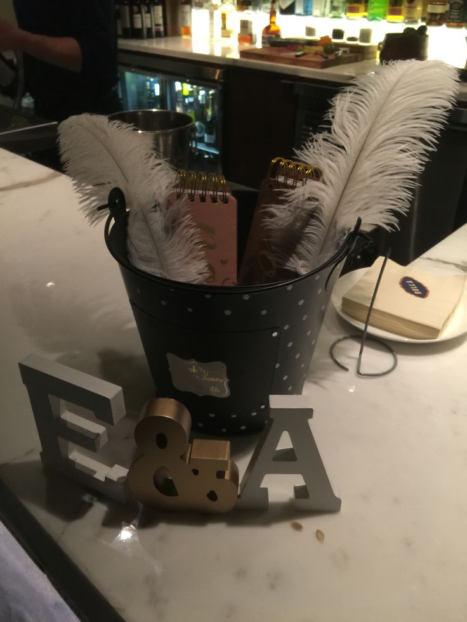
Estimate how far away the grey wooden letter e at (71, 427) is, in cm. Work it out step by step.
Edges: (19, 362), (126, 499)
Actual size ≈ 15.4 cm
Size in the image = sqrt((126 - 19)^2 + (499 - 362)^2) = 174 px
Focal length ≈ 520 px
Depth = focal length * actual size / size in the image = 520 * 15.4 / 174 = 46.0 cm
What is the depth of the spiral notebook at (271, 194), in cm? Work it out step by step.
Edges: (297, 161), (249, 285)
Actual size ≈ 15.1 cm
Size in the image = sqrt((297 - 249)^2 + (285 - 161)^2) = 133 px
Depth = focal length * actual size / size in the image = 520 * 15.1 / 133 = 59.0 cm
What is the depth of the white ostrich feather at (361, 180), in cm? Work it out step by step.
Edges: (412, 60), (301, 276)
Actual size ≈ 22.7 cm
Size in the image = sqrt((412 - 301)^2 + (276 - 60)^2) = 243 px
Depth = focal length * actual size / size in the image = 520 * 22.7 / 243 = 48.6 cm
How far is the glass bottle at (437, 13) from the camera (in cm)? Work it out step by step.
Edges: (437, 0), (437, 26)
Actual size ≈ 13.0 cm
Size in the image = 26 - 0 = 26 px
Depth = focal length * actual size / size in the image = 520 * 13.0 / 26 = 260.0 cm
